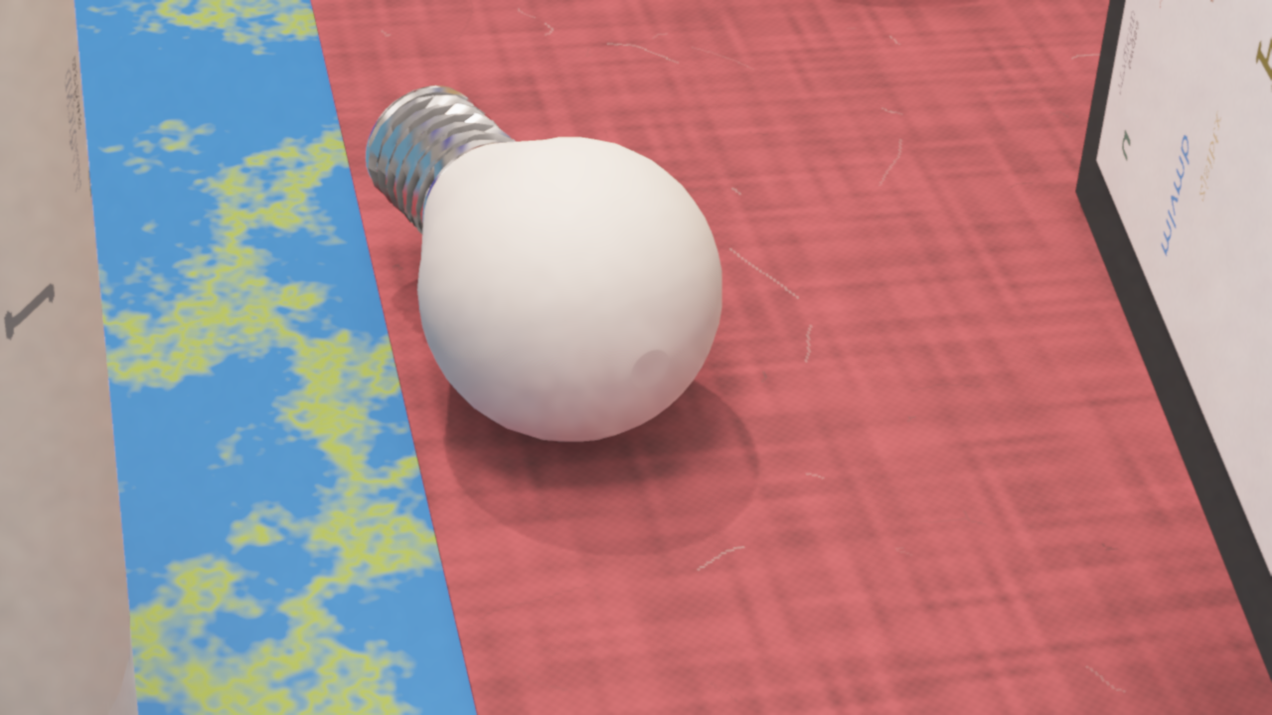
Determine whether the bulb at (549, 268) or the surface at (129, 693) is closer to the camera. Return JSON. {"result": "surface at (129, 693)"}
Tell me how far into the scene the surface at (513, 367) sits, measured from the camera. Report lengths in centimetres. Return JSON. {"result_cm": 43.7}
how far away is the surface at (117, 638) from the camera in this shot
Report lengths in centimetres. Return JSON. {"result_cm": 35.0}
